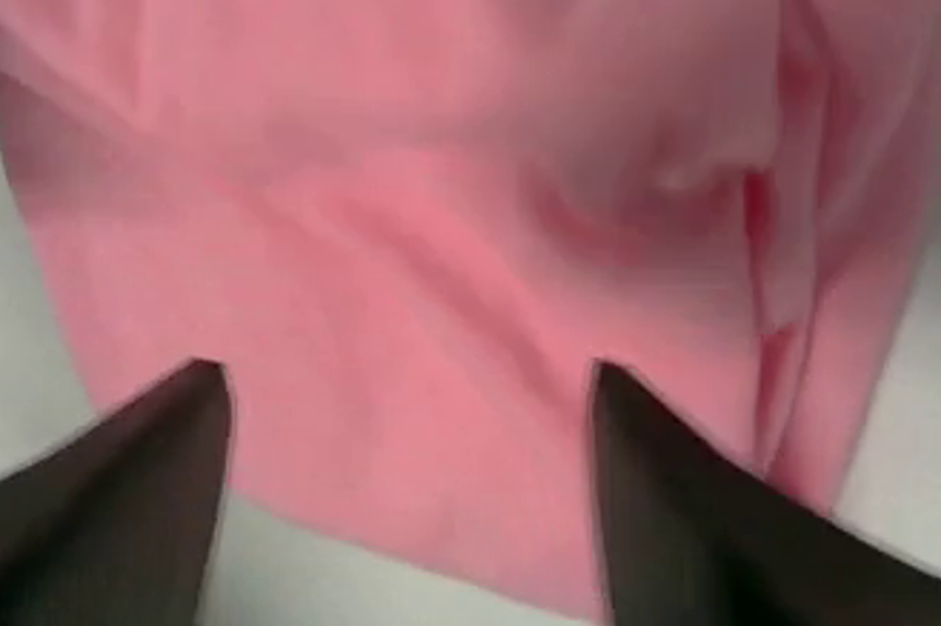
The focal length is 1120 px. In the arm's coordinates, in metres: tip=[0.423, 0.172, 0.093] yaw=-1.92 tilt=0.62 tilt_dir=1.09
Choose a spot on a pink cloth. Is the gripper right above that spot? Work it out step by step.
Pink cloth: pixel (393, 150)
Spot straight below the gripper: (639, 140)
Offset right in the image: about -0.044 m
Offset up in the image: about -0.018 m
Image right, in the arm's axes = (cos(yaw), sin(yaw)) = (cos(-1.92), sin(-1.92)) = (-0.342, -0.940)
Image up, in the arm's axes = (-sin(yaw), cos(yaw)) = (0.940, -0.342)
Move = offset right * image right + offset up * image up = -0.044 * (-0.342, -0.940) + (-0.018) * (0.940, -0.342) = (-0.002, 0.048) m
Target = tip + move = (0.423, 0.172) + (-0.002, 0.048) = (0.421, 0.220) m
Length of the move = sqrt((-0.002)^2 + 0.048^2) = 0.048 m
Lined up (within 0.02 m)? 0.048 >= 0.02, so no
